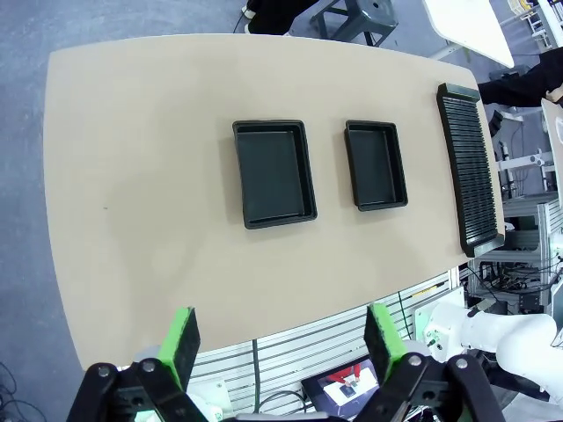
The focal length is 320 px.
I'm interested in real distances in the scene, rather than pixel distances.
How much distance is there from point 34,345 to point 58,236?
1153 mm

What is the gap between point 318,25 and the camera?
1.667 meters

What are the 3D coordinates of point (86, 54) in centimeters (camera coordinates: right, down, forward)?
(-36.6, -30.1, 46.1)

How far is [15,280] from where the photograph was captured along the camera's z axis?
1.050m

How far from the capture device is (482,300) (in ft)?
6.223

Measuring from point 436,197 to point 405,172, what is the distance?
123 mm

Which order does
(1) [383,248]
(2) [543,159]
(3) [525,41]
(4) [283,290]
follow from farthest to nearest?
(3) [525,41]
(2) [543,159]
(1) [383,248]
(4) [283,290]

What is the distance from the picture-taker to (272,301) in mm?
575

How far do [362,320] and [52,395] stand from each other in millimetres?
1496

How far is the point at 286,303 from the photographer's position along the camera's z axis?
1.921ft

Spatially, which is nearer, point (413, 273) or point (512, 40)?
point (413, 273)

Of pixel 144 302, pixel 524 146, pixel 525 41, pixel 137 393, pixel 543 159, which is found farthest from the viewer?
pixel 525 41

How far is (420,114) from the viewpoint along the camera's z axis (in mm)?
738

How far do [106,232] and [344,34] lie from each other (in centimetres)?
153.9

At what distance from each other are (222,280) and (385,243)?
36.5 centimetres

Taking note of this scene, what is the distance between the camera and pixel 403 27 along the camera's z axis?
6.573ft

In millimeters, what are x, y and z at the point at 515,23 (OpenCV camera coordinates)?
(3156, -2592, 2834)

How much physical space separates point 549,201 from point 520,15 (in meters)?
3.635

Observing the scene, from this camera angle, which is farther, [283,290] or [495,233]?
[495,233]

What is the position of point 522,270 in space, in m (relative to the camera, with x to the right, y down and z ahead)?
(1.841, 0.425, 1.904)

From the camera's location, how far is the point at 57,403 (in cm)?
107.5

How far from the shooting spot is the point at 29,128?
1096mm

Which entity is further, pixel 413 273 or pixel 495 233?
pixel 495 233
